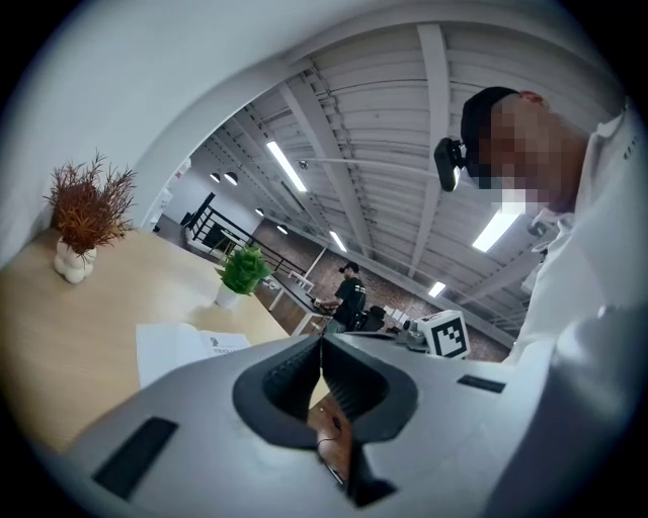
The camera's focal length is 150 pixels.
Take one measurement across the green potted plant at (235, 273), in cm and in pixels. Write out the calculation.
Real size ≈ 15.5 cm
Opposite edges: (225, 263), (252, 290)
Size in pixels = √((252 − 225)² + (290 − 263)²) = 38 px
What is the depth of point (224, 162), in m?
4.001
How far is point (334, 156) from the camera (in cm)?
210.2
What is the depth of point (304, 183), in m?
2.744
